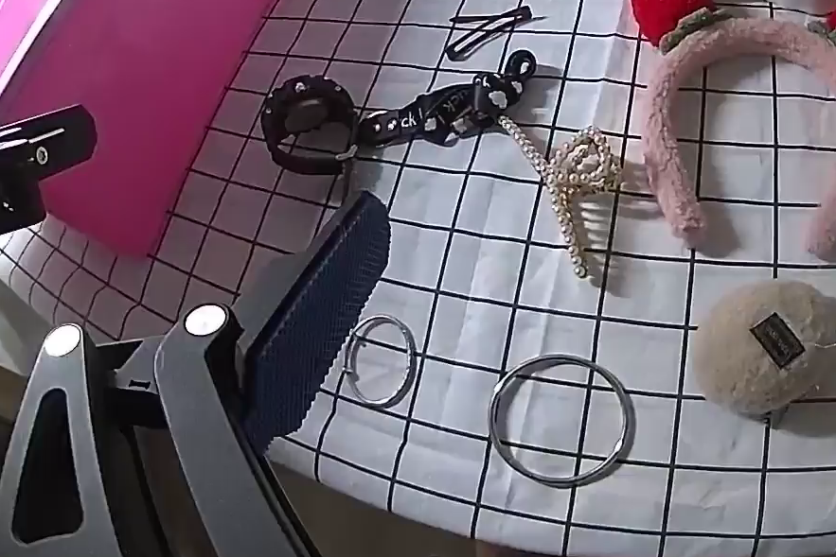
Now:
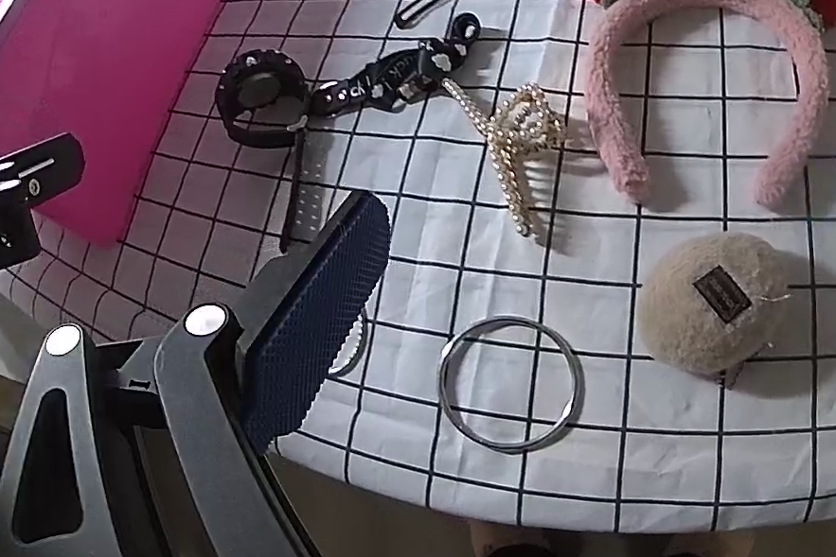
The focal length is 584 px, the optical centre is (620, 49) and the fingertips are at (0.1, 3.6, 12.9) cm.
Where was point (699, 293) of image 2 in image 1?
[756, 339]
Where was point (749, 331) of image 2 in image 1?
[801, 375]
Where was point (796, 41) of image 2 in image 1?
out of view
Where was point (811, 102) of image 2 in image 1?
out of view
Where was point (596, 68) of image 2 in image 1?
[655, 113]
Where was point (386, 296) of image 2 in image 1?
[437, 330]
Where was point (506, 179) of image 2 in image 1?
[564, 220]
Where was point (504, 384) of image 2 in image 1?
[555, 420]
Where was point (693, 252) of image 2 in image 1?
[750, 298]
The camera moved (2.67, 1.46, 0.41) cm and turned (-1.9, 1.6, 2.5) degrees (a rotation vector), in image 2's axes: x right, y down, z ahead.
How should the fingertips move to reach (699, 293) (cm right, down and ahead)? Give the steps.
In image 1: (756, 339)
Lens distortion: too large to triangulate
Depth by eye ≈ 24.4 cm
Right of the camera ≈ 3.5 cm
Down from the camera ≈ 11.0 cm
Offset = (right, down, depth) - fingertips = (3.5, 11.0, 24.4) - (0.1, 3.6, 12.9) = (3.4, 7.4, 11.5) cm
Between the fingers? no
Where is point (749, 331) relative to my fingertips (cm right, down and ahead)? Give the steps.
In image 1: (801, 375)
Lens distortion: too large to triangulate
Depth by eye ≈ 23.4 cm
Right of the camera ≈ 5.7 cm
Down from the camera ≈ 12.6 cm
Offset = (right, down, depth) - fingertips = (5.7, 12.6, 23.4) - (0.1, 3.6, 12.9) = (5.6, 9.0, 10.5) cm
Between the fingers? no
